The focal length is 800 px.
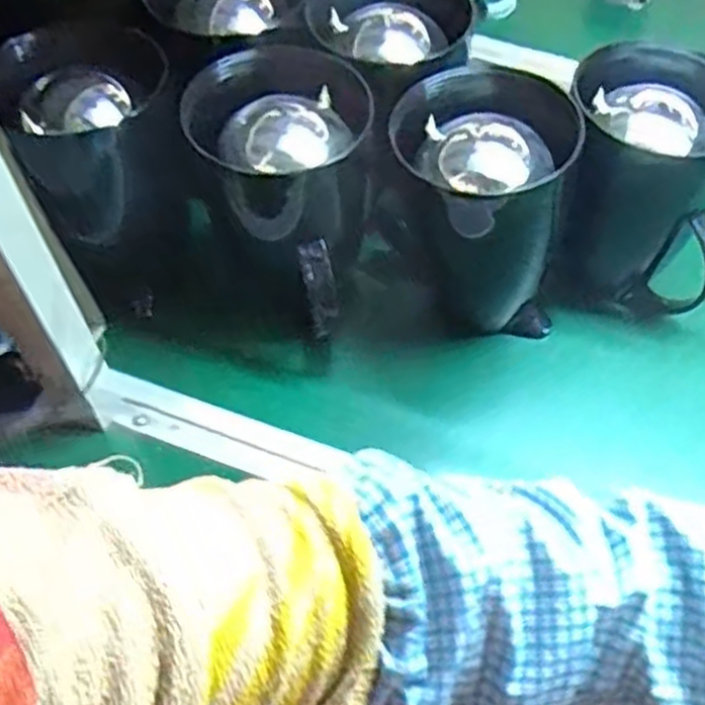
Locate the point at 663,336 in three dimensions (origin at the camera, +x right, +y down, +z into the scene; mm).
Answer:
(264, -14, 661)

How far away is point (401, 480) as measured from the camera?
1.075 ft

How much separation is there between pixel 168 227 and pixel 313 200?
12.0cm

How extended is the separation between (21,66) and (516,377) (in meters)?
0.44

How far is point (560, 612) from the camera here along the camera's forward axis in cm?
31.9

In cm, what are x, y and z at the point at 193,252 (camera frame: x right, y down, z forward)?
(-13.0, -8.3, 69.1)

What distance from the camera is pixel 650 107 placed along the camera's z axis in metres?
0.59

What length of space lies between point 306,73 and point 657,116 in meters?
0.26

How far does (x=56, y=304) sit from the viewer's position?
1.809ft

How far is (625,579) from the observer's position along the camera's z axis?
0.33 m

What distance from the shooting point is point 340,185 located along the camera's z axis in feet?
2.08

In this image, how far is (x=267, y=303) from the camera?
28.62 inches

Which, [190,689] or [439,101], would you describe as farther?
[439,101]

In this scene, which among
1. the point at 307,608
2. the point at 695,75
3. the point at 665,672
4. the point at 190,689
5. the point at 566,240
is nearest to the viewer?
the point at 190,689

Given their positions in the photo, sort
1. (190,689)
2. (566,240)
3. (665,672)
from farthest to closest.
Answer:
(566,240) → (665,672) → (190,689)

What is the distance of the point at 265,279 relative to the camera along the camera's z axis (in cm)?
71.2

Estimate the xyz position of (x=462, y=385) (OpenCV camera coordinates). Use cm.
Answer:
(9.5, 2.9, 67.1)

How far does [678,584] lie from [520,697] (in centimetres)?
9.2

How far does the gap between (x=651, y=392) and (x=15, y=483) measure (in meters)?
0.54

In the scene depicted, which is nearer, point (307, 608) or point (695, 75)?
point (307, 608)

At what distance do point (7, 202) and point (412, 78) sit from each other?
28.2 cm

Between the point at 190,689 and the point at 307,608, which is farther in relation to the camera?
the point at 307,608

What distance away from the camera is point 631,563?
1.106ft
